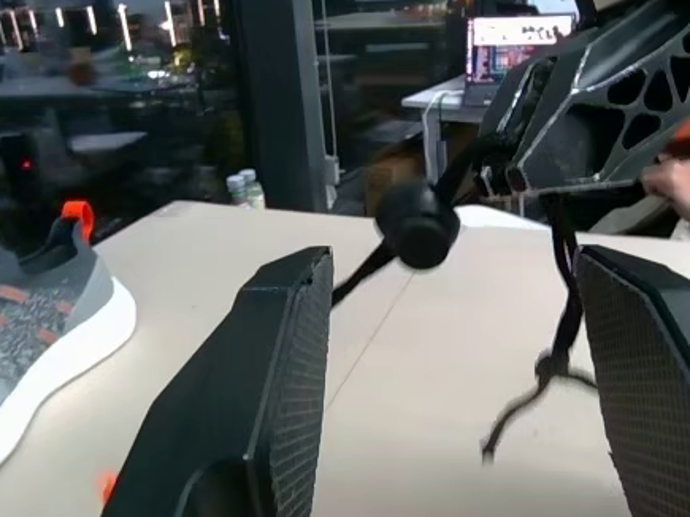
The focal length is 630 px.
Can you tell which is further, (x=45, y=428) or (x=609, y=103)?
(x=45, y=428)

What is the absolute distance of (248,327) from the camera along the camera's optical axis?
76mm

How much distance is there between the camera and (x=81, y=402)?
48.0cm

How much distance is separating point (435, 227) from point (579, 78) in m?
0.037

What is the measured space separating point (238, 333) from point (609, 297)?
5.1cm

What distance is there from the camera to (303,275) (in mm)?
86

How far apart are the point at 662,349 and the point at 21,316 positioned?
45.3cm

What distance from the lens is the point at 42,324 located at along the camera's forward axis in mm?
454

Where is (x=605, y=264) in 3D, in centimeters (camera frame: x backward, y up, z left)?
(-9.0, -0.1, -3.9)

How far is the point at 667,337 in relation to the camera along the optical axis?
6.9 cm

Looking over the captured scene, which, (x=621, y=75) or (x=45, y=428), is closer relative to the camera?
(x=621, y=75)

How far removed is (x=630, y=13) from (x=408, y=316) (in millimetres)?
432

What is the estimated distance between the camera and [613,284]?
0.085 meters

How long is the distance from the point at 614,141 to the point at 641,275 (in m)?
0.044

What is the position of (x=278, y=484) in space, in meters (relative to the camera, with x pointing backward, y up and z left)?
(-0.066, -0.023, 0.007)

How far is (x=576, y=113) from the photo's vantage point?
10.8 centimetres

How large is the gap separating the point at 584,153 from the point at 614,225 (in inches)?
32.15

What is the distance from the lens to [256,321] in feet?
0.252

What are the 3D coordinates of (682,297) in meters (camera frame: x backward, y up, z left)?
(-0.074, -0.005, -0.042)

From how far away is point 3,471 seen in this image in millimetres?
421
